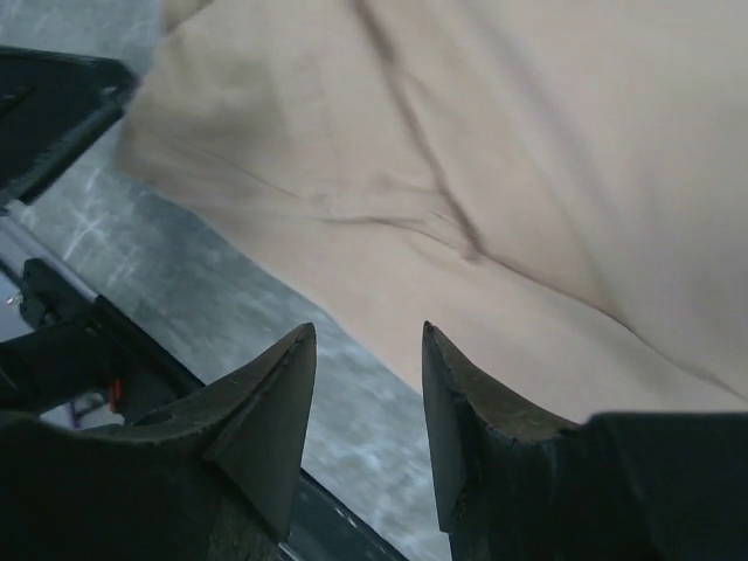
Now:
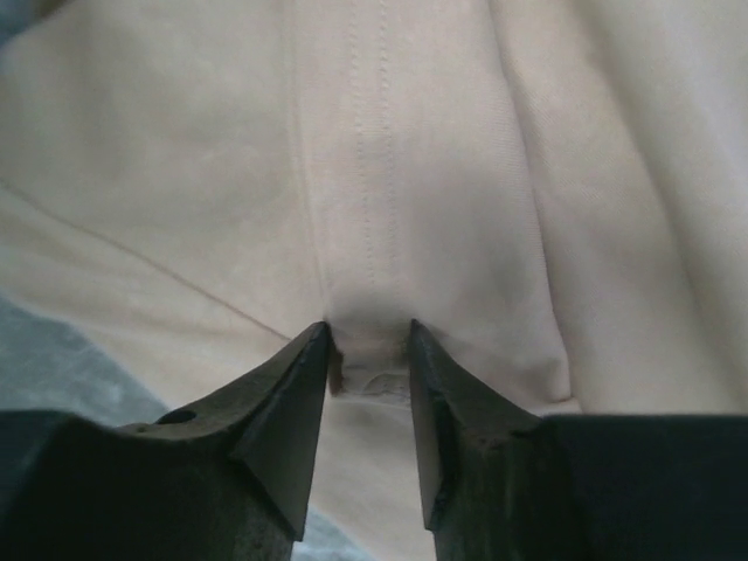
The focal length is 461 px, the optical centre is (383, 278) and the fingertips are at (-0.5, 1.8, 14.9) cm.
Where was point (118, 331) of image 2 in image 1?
[213, 206]
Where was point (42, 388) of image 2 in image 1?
[181, 260]
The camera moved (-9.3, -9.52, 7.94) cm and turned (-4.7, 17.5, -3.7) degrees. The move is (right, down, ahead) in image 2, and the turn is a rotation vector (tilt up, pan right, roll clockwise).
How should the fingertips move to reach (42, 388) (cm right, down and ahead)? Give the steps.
In image 1: (181, 260)
Lens distortion: small
Without the rotation = (181, 260) rotated by (4.7, -17.5, 3.7) degrees = (-20, 192)
Disparity in y = 192 − 388 = -196 px
Pixels from centre = 192 − 278 = -86 px
Depth = (focal length × move down − pixels from centre × move ahead) ÷ disparity = (461 × (-9.52) − (-86) × 7.94) ÷ (-196) = (-4388.72 − (-682.84)) ÷ (-196) = -3705.88 ÷ (-196) = 18.9 cm
Right of the camera ≈ -14.2 cm
Down from the camera ≈ 4.6 cm
From the fingertips = (right, down, depth) − fingertips = (-14.2, 4.6, 18.9) − (-0.5, 1.8, 14.9) = (-13.7, 2.8, 4.0) cm
If I closed now, would that point be between the fingertips? no
